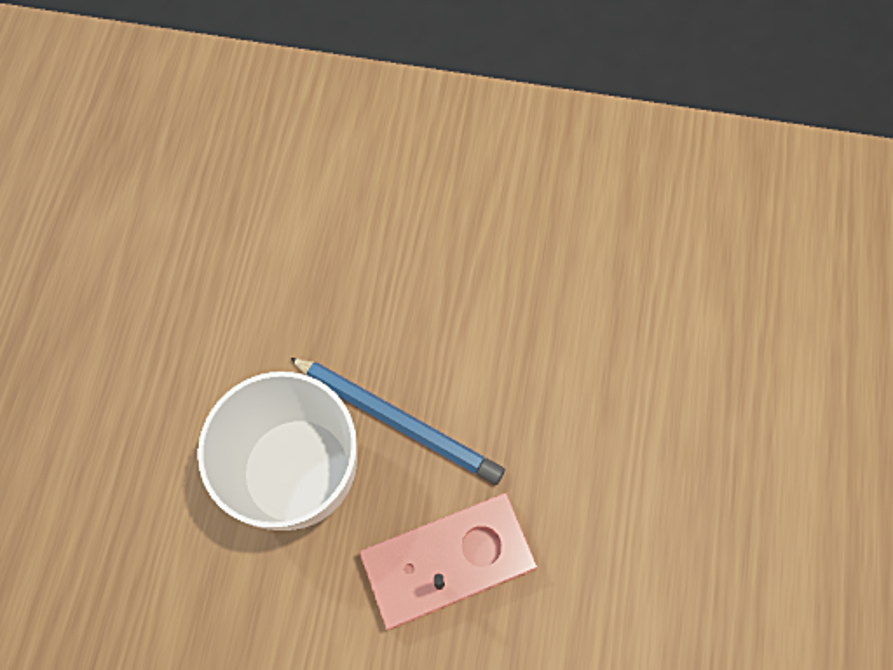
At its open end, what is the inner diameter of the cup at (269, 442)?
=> 6.0cm
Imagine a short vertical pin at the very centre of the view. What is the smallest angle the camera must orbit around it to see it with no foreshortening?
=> 71 deg
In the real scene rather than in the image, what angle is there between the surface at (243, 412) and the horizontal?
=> 83 deg
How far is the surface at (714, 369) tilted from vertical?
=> 90 deg
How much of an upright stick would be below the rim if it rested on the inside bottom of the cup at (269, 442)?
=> 5.0cm
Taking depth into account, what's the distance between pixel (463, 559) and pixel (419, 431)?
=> 6.1cm
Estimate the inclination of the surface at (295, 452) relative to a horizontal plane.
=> 0 deg
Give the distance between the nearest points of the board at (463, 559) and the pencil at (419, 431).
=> 0.6cm
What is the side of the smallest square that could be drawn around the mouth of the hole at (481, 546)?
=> 1.8cm
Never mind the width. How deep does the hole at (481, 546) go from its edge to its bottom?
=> 1.0cm
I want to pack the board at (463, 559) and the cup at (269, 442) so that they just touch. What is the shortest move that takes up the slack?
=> 2.0cm
